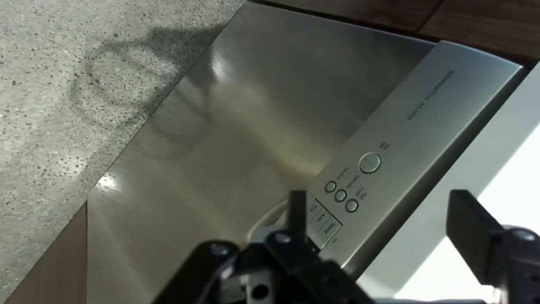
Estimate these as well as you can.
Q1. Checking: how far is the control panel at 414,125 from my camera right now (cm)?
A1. 36.4cm

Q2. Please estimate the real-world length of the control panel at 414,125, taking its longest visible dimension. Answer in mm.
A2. 231mm

